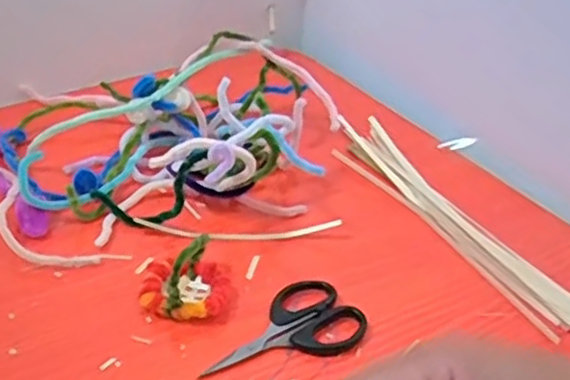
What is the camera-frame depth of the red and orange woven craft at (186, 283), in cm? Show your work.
Opposite edges: (139, 290), (234, 289)
Real span parallel to the image plane: about 6.3 cm
Span in the image = sqrt((234 - 139)^2 + (290 - 289)^2) = 95 px
Focal length: about 690 px
Depth = focal length * real span / span in the image = 690 * 6.3 / 95 = 45.8 cm
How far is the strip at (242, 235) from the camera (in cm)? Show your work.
Opposite edges: (143, 227), (340, 226)
Real span parallel to the image plane: about 15.0 cm
Span in the image = sqrt((340 - 143)^2 + (227 - 226)^2) = 197 px
Depth = focal length * real span / span in the image = 690 * 15.0 / 197 = 52.5 cm
